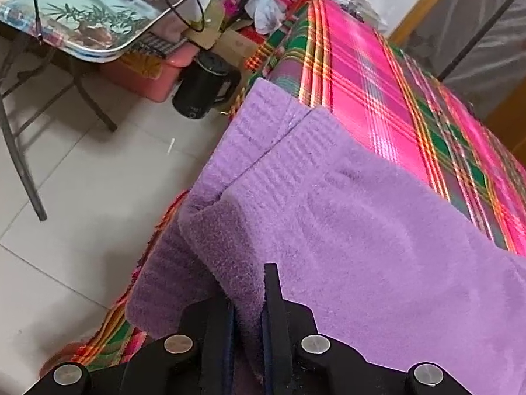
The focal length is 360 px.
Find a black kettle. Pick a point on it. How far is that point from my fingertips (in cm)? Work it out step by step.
Where the fingertips would meet: at (250, 274), depth ≈ 13.1 cm
Black kettle: at (204, 85), depth ≈ 122.0 cm
Ahead = object depth - fingertip depth = 122.0 - 13.1 = 108.9 cm
Right of the fingertips ≈ -16.3 cm
Down from the fingertips ≈ -36.4 cm
Distance = sqrt(ahead^2 + right^2 + down^2) = sqrt(108.9^2 + (-16.3)^2 + (-36.4)^2) = 116.0 cm
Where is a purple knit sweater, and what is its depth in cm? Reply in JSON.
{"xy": [400, 263], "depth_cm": 17.4}
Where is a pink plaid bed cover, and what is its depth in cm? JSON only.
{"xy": [406, 106], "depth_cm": 39.6}
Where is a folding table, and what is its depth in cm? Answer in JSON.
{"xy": [67, 12], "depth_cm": 39.9}
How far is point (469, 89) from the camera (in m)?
1.67
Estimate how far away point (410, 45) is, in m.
1.60
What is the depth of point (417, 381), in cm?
6.3
